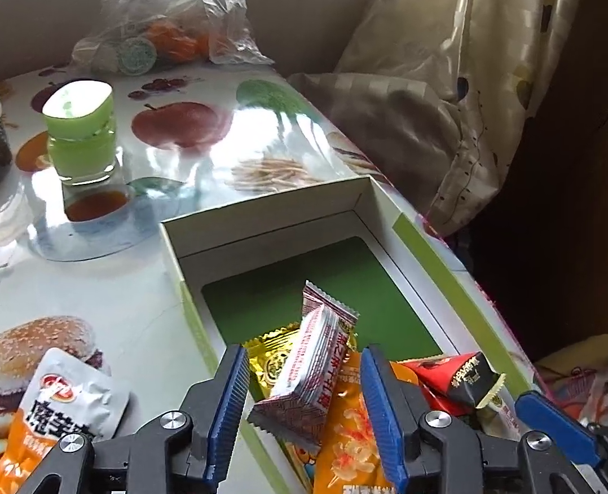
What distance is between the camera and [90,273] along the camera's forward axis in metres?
0.178

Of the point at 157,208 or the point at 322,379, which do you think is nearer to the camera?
the point at 322,379

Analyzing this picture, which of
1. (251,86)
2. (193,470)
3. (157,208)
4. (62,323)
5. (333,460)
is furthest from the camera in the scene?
(251,86)

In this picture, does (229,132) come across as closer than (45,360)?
No

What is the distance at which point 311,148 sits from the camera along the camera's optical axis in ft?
1.001

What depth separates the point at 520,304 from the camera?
0.816 meters

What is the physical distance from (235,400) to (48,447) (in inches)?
4.38

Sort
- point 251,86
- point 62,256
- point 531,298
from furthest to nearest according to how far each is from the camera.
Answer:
1. point 531,298
2. point 251,86
3. point 62,256

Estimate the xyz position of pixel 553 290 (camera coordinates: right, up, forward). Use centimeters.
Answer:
(64.5, -10.3, 72.5)

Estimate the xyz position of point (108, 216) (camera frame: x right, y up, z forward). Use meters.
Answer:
(-0.131, 0.022, 0.206)

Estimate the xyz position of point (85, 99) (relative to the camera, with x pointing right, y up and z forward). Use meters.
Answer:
(-0.146, 0.102, 0.185)

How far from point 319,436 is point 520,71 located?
598 millimetres

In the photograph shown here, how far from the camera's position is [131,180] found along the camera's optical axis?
231 mm

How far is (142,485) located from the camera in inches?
2.03

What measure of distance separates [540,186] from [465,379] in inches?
30.82

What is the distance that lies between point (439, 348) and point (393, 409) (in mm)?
139

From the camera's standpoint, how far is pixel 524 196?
74.8 centimetres

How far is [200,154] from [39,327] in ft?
0.589

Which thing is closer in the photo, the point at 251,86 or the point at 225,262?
the point at 225,262

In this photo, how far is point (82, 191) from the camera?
0.213m

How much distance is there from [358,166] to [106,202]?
212mm

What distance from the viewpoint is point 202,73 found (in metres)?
0.360

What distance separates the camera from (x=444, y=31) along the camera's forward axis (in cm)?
51.2
